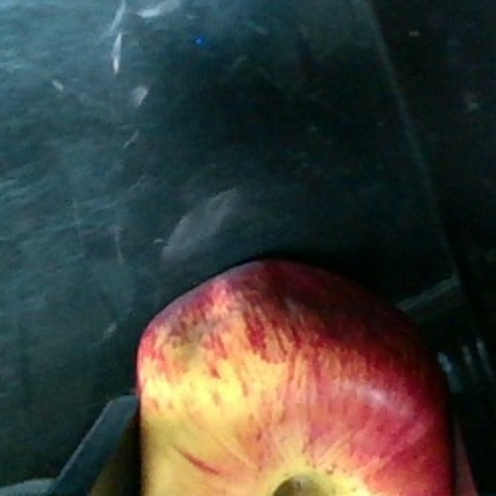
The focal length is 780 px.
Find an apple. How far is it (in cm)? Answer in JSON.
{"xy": [299, 436], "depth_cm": 13.7}
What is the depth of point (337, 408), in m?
0.137
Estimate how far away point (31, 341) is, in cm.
19.2
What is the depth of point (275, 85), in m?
0.186
